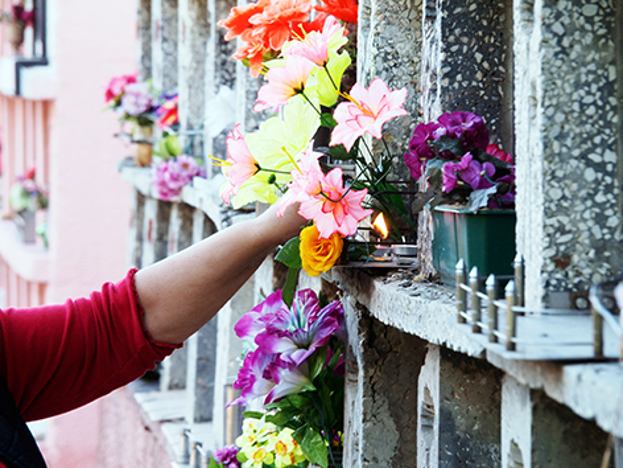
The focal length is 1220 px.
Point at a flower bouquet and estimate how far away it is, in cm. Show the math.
Position in the image: (462, 163)
Opposite edges: (416, 127), (514, 201)
Apparent size = √((514 - 416)² + (201 - 127)²) = 123 px
Physical size ≈ 18.5 cm
Depth = focal length · physical size / apparent size = 1220 · 18.5 / 123 = 183.5 cm
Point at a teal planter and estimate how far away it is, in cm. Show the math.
Position in the image: (473, 241)
Opposite edges: (433, 241), (514, 242)
Apparent size = √((514 - 433)² + (242 - 241)²) = 81 px
Physical size ≈ 11.9 cm
Depth = focal length · physical size / apparent size = 1220 · 11.9 / 81 = 179.2 cm
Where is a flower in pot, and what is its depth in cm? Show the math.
Position in the image: (466, 193)
Opposite edges: (446, 114), (486, 273)
Apparent size = √((486 - 446)² + (273 - 114)²) = 164 px
Physical size ≈ 24.5 cm
Depth = focal length · physical size / apparent size = 1220 · 24.5 / 164 = 182.3 cm
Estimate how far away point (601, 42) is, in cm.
163.5
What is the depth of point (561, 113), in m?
1.634
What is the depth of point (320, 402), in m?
2.366
